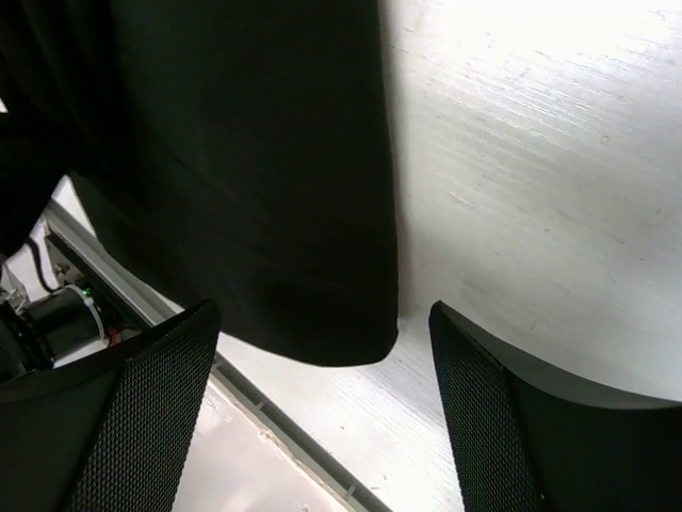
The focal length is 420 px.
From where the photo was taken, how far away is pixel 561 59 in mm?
113

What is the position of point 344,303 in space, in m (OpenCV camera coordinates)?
(0.001, 0.018, 0.184)

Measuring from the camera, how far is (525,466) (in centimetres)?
7.3

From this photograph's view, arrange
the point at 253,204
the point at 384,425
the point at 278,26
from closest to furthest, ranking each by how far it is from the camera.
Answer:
the point at 278,26 → the point at 253,204 → the point at 384,425

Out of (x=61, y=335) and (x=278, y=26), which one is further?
(x=61, y=335)

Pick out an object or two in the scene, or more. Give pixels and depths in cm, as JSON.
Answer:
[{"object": "trousers", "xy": [246, 159], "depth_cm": 16.9}, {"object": "desk", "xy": [533, 159], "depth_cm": 12.8}]

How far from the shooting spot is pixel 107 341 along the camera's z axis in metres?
0.44

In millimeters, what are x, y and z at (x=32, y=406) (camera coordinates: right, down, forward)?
(-45, 21, 60)

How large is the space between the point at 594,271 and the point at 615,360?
33mm

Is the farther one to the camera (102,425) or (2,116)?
(2,116)

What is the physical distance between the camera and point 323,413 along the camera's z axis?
0.27 m

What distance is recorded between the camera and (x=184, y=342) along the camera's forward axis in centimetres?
11.7

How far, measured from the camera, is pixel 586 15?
106 mm

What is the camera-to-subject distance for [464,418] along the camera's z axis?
109 mm

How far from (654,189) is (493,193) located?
0.145ft

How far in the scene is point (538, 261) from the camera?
141 millimetres

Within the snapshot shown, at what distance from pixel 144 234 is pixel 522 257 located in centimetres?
21.5

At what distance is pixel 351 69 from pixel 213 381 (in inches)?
10.94
